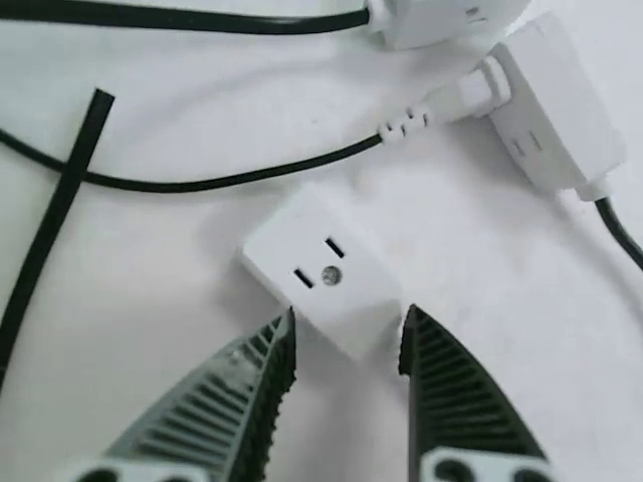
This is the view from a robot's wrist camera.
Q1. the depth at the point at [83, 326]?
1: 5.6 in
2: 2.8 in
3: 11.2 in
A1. 1

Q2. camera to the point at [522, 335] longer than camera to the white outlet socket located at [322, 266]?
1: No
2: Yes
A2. 2

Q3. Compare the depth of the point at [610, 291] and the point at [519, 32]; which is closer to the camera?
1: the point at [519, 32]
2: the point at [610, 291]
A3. 1

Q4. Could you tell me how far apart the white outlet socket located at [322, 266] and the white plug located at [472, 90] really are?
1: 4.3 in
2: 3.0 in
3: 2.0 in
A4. 2

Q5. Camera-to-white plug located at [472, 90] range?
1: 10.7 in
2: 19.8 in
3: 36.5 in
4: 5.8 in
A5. 4

